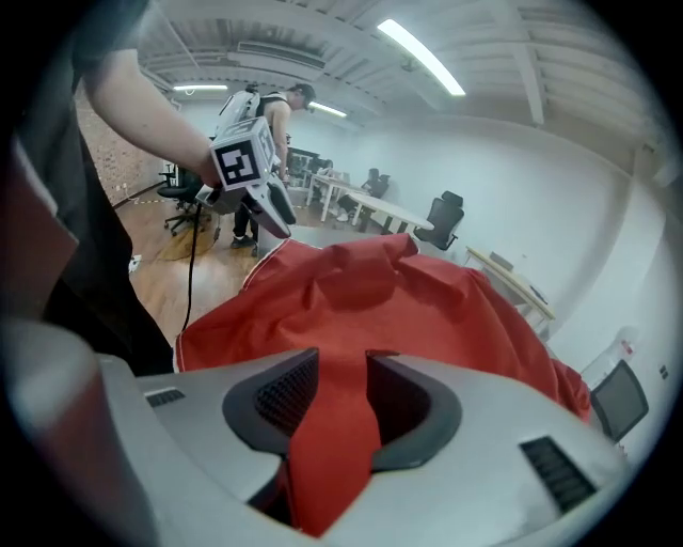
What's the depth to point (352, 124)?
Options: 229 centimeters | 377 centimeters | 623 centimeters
377 centimeters
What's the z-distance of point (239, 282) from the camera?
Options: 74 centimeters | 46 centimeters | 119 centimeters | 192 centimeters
119 centimeters
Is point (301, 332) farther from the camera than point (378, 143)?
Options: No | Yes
No
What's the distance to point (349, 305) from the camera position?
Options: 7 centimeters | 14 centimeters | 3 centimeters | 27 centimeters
27 centimeters
